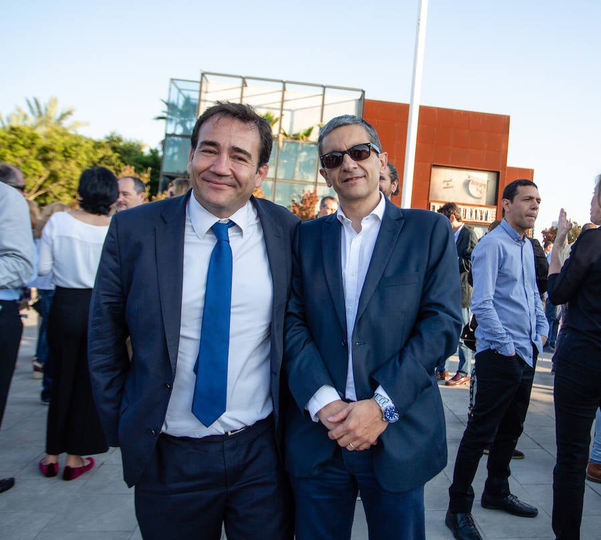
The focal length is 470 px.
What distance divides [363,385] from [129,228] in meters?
1.08

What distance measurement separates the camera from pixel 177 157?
21.7 meters

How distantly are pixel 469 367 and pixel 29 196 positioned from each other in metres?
20.4

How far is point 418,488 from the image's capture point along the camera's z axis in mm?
1850

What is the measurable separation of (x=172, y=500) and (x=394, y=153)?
66.0 feet

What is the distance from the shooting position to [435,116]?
2116cm

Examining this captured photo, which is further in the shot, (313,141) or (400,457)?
(313,141)

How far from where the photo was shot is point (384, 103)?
67.9ft

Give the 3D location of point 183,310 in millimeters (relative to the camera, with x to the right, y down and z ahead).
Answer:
(-451, 155, 1827)

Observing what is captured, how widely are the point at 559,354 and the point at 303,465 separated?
63.7 inches

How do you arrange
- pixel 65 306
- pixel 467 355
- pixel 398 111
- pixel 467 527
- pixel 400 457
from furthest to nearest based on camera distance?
pixel 398 111 → pixel 467 355 → pixel 65 306 → pixel 467 527 → pixel 400 457

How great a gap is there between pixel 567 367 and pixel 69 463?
3.37 m

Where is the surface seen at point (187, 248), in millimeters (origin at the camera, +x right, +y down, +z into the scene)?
(-454, -87, 1906)

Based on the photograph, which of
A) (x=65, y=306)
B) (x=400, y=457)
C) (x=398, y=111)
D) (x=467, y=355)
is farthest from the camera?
(x=398, y=111)

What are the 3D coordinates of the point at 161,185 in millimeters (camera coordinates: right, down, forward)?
(-6573, -4007, 22531)

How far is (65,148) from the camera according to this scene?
75.8ft

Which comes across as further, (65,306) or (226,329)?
(65,306)

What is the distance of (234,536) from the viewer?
1.91m

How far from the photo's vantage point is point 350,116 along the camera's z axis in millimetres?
2088

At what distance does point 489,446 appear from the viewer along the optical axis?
3896 millimetres

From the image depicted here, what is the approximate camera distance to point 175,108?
20984 mm

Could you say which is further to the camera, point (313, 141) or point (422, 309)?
point (313, 141)

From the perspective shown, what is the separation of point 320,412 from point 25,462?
3.08 metres
